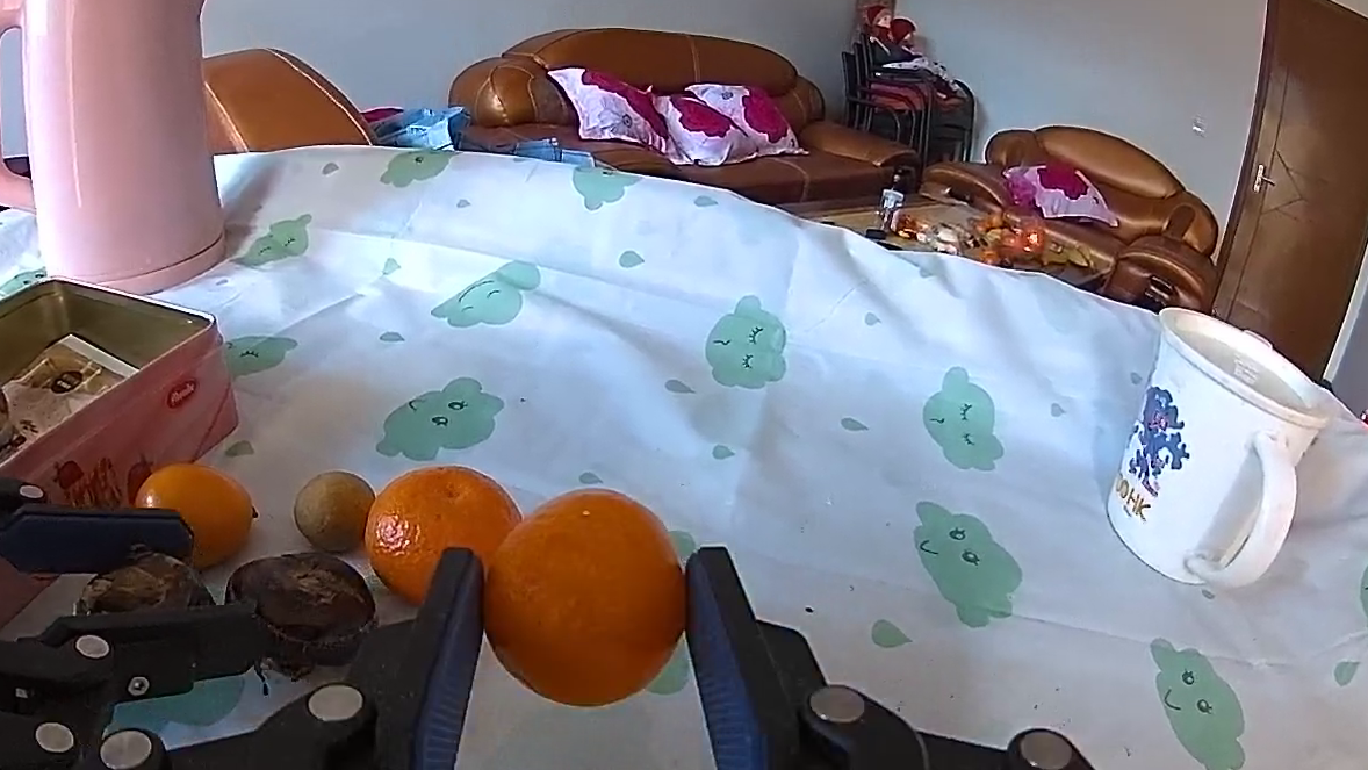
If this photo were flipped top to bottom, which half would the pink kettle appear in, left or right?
left

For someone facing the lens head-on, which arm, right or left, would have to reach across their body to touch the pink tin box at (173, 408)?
left

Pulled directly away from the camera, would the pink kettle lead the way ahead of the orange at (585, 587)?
yes

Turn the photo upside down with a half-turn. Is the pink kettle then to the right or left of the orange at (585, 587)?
right

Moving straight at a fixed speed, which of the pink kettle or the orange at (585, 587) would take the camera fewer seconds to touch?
the orange

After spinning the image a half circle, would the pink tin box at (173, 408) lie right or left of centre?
right

